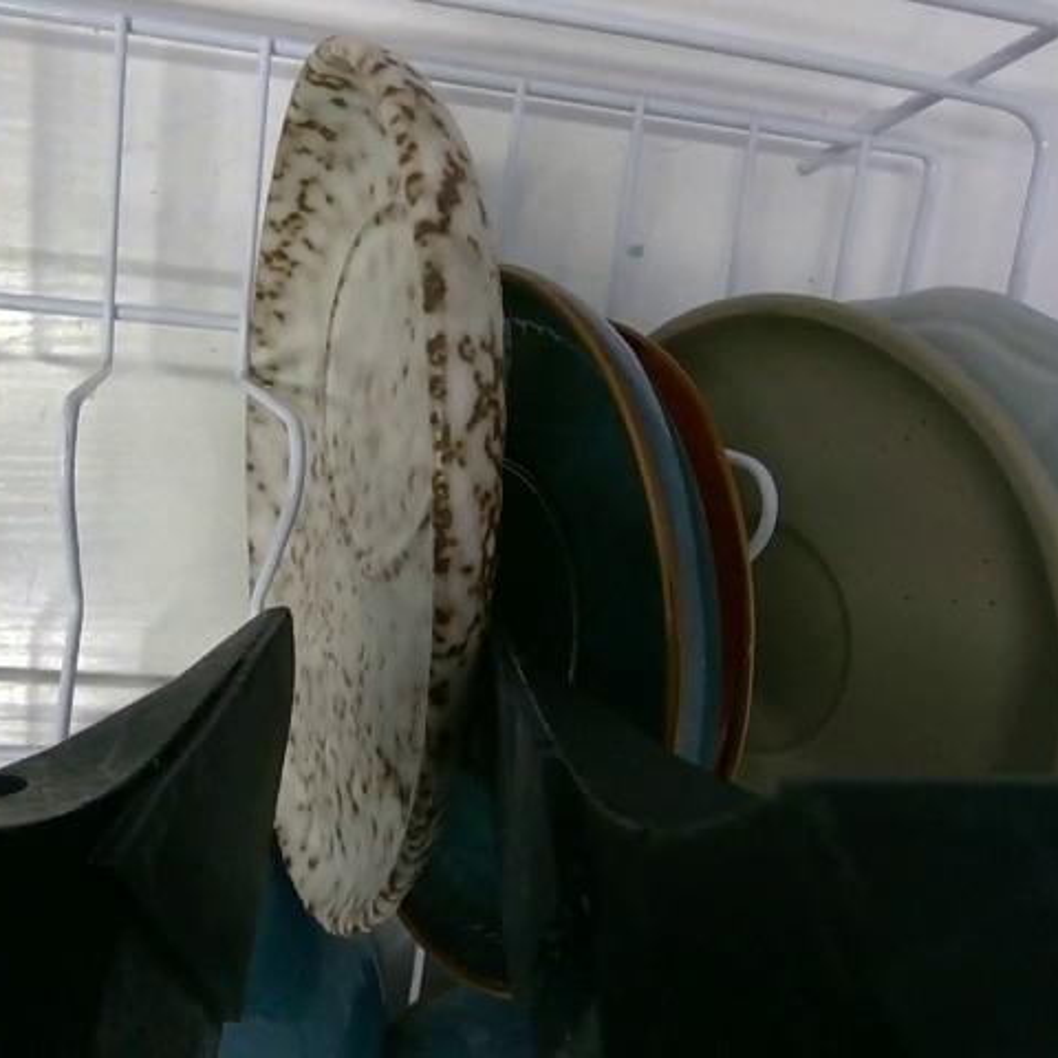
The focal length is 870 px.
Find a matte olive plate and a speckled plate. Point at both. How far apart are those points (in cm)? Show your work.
Matte olive plate: at (929, 618), depth ≈ 15.0 cm
Speckled plate: at (375, 320), depth ≈ 16.4 cm
Offset across the image ≈ 11.2 cm
Depth offset = 16.4 - 15.0 = 1.4 cm
Distance = √(offset across the image² + depth offset²) = √(11.2² + 1.4²) = 11.3 cm
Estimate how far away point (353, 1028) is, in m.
0.200
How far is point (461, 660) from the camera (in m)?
0.120
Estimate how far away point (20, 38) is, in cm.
20.2
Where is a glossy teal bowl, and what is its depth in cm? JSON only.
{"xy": [605, 585], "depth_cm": 13.4}
